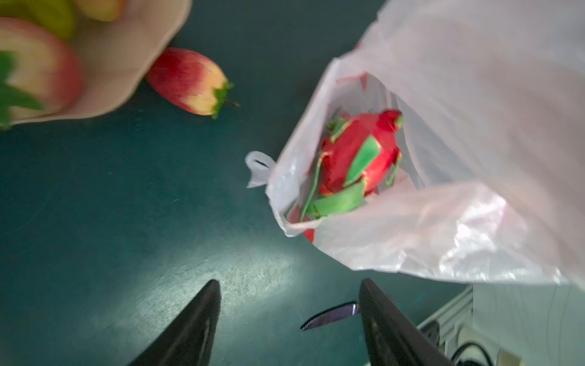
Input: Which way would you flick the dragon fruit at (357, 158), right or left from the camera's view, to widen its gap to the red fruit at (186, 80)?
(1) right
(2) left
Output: 1
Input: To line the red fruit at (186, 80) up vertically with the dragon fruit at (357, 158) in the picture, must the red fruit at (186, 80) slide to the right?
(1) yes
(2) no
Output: 1
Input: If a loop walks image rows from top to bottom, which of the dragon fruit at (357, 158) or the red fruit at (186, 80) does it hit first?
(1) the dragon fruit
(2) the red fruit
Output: 2
